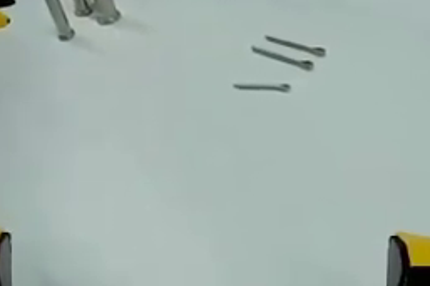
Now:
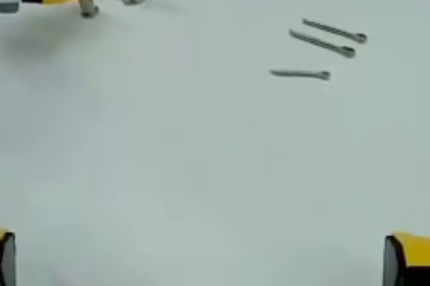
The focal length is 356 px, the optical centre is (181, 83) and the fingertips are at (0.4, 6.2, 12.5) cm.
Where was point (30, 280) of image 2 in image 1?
[24, 284]
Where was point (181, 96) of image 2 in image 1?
[152, 110]
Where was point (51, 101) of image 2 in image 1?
[29, 118]
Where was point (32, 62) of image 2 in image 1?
[10, 81]
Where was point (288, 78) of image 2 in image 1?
[251, 92]
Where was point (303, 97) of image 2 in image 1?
[269, 110]
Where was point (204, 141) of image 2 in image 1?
[174, 151]
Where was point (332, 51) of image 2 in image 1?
[291, 64]
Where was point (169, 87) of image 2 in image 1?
[141, 103]
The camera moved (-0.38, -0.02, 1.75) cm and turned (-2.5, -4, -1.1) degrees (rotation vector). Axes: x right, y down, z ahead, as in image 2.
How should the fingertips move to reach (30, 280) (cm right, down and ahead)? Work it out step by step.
Match in image 1: (24, 284)
Lens distortion: too large to triangulate
Depth ~ 15.6 cm
Right of the camera ~ -8.0 cm
Down from the camera ~ 10.5 cm
From the fingertips = (right, down, depth) - fingertips = (-8.0, 10.5, 15.6) - (0.4, 6.2, 12.5) = (-8.4, 4.3, 3.1) cm
If I closed now, would that point be between the fingertips? no
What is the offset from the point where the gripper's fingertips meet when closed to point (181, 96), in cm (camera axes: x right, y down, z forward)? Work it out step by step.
Match in image 1: (152, 110)
Lens distortion: small
With the camera's turn undone = (152, 110) rotated by (2.5, 4, 1.1) degrees = (177, 94)
Disparity in x = 177 - 181 = -4 px, too small to triangulate
Depth ~ 23.4 cm
Right of the camera = (x - centre x) * depth / focal length = (181 - 181) * 23.4 / 356 = 0.0 cm
Down from the camera = (y - centre y) * depth / focal length = (96 - 83) * 23.4 / 356 = 0.9 cm
From the fingertips = (right, down, depth) - fingertips = (0.0, 0.9, 23.4) - (0.4, 6.2, 12.5) = (-0.4, -5.3, 10.9) cm
If I closed now, would that point be between the fingertips? no
